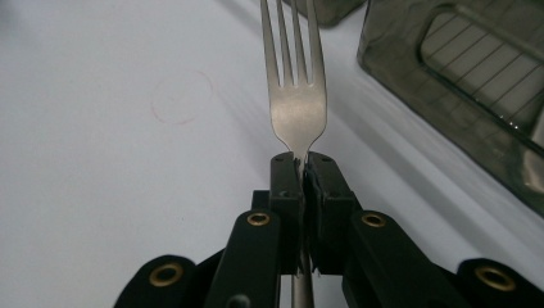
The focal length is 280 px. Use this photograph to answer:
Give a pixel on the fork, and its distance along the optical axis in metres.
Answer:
(298, 109), 0.109 metres

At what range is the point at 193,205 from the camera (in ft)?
0.47

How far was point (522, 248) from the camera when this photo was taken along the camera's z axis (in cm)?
11.7

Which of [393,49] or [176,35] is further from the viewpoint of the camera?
[176,35]

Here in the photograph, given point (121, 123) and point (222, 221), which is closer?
point (222, 221)

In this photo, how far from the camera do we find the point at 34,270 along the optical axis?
142 millimetres

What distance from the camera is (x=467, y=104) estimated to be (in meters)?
0.12

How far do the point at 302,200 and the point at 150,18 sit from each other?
0.19m

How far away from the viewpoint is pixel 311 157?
0.10m

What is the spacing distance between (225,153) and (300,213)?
0.281ft

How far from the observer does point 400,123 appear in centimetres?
14.5

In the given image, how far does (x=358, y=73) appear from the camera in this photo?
160 mm

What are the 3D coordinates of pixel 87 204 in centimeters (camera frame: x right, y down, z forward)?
(-10.1, 2.8, 15.2)

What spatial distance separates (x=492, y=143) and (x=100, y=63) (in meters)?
0.23

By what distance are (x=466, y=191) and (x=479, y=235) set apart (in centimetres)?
1.9

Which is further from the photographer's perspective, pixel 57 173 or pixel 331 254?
pixel 57 173

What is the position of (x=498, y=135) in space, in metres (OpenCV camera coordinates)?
(0.091, -0.007, 0.111)

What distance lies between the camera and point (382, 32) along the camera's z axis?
130 mm
